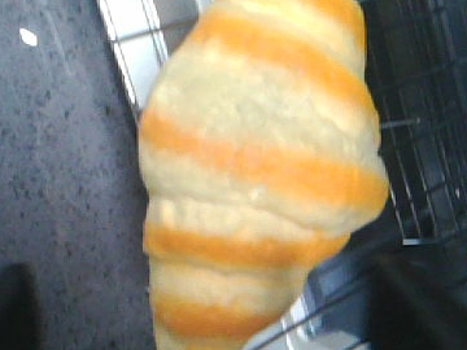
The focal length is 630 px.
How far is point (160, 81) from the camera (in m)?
0.189
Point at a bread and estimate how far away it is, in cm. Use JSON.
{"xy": [258, 123], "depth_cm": 17.5}
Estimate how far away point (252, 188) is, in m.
0.175
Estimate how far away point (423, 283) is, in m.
0.119
